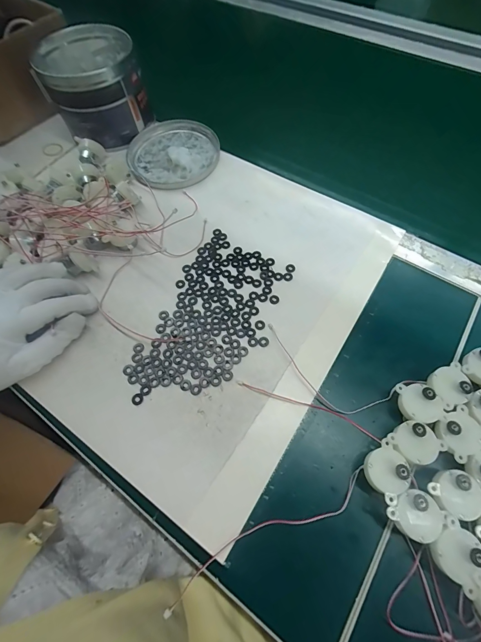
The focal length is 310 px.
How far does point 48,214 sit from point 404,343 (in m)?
0.410

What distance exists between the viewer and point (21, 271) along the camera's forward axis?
1.050 ft

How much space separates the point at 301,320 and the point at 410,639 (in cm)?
24.7

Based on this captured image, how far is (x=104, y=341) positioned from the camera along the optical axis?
0.330 m

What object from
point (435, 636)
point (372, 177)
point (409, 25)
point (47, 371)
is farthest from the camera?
point (372, 177)

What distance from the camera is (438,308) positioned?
1.061 feet

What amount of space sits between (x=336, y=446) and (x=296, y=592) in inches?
4.16

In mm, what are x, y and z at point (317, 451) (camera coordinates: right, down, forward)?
(68, 112, 278)

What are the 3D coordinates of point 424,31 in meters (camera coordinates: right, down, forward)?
(0.355, -0.557, 0.550)

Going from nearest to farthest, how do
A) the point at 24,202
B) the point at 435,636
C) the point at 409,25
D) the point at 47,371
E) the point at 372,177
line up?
the point at 435,636 → the point at 47,371 → the point at 24,202 → the point at 409,25 → the point at 372,177

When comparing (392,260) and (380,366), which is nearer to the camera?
(380,366)

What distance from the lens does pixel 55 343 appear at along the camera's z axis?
0.308 metres

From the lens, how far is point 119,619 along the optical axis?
0.233 meters

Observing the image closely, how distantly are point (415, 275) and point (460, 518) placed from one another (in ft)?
0.743

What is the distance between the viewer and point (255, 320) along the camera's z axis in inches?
12.94

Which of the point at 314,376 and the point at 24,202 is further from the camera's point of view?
the point at 24,202

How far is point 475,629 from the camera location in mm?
223

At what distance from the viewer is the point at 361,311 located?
326 mm

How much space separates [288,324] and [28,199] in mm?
336

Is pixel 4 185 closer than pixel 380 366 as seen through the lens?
No

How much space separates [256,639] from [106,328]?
35.9cm

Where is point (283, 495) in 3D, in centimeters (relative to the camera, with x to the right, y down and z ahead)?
(3.6, 14.3, 26.8)

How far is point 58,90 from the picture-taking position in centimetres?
36.8
